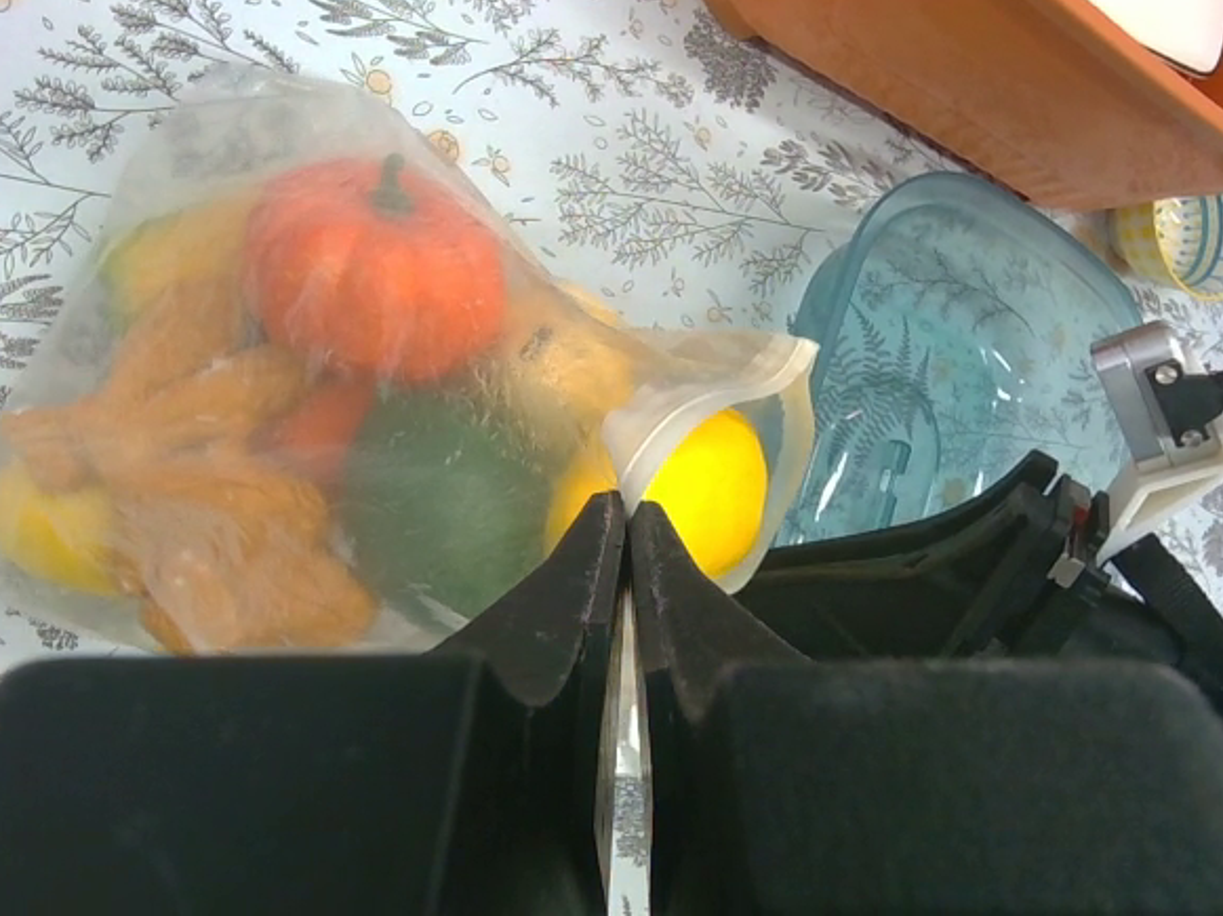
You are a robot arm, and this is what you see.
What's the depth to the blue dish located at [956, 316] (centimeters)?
53.0
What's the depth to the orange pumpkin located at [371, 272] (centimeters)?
25.0
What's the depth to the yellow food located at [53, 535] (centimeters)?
25.1
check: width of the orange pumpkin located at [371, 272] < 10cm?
yep
